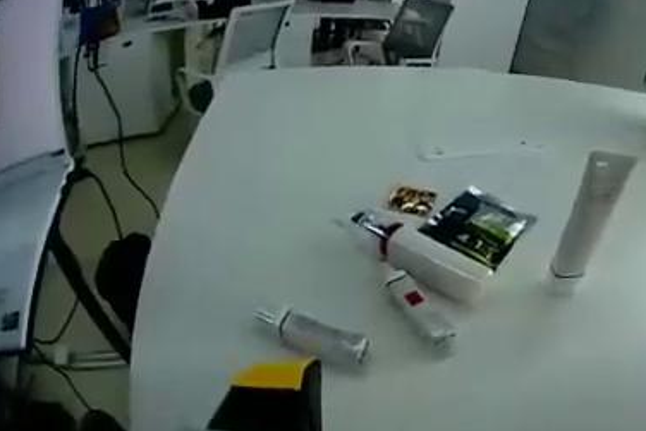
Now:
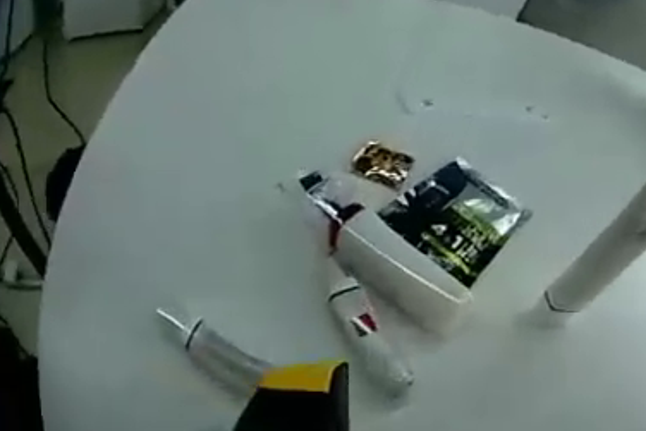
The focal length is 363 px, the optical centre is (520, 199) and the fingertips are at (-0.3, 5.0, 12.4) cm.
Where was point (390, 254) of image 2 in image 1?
[427, 253]
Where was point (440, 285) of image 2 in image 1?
[467, 272]
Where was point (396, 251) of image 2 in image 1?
[431, 250]
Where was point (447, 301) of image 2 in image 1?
[473, 282]
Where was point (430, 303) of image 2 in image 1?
[460, 284]
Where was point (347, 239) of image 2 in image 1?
[394, 247]
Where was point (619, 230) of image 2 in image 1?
[584, 197]
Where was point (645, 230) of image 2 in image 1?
[607, 192]
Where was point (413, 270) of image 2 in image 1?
[446, 262]
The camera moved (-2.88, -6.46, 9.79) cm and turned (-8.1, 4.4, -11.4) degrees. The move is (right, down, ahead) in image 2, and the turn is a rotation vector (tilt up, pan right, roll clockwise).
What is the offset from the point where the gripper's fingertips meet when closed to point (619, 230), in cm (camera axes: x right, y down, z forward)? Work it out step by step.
Same point in image 1: (584, 197)
Lens distortion: small
With the camera's turn undone = (584, 197) rotated by (8.1, -4.4, 11.4) degrees = (560, 156)
Parallax in y = 156 − 230 = -74 px
Pixels from centre = 156 − 199 = -43 px
Depth = (focal length × move down − pixels from centre × move ahead) ÷ parallax = (363 × (-6.46) − (-43) × 9.79) ÷ (-74) = (-2344.98 − (-420.97)) ÷ (-74) = -1924.01 ÷ (-74) = 26.0 cm
Right of the camera ≈ 7.2 cm
Down from the camera ≈ 2.3 cm
From the fingertips = (right, down, depth) − fingertips = (7.2, 2.3, 26.0) − (-0.3, 5.0, 12.4) = (7.5, -2.7, 13.6) cm
Is that point where the fingertips would close? no
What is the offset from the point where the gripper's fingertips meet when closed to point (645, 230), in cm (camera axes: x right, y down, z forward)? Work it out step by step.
Same point in image 1: (607, 192)
Lens distortion: small
With the camera's turn undone = (607, 192) rotated by (8.1, -4.4, 11.4) degrees = (584, 156)
Parallax in y = 156 − 230 = -74 px
Pixels from centre = 156 − 199 = -43 px
Depth = (focal length × move down − pixels from centre × move ahead) ÷ parallax = (363 × (-6.46) − (-43) × 9.79) ÷ (-74) = (-2344.98 − (-420.97)) ÷ (-74) = -1924.01 ÷ (-74) = 26.0 cm
Right of the camera ≈ 9.3 cm
Down from the camera ≈ 2.4 cm
From the fingertips = (right, down, depth) − fingertips = (9.3, 2.4, 26.0) − (-0.3, 5.0, 12.4) = (9.6, -2.6, 13.6) cm
Is that point where the fingertips would close? no
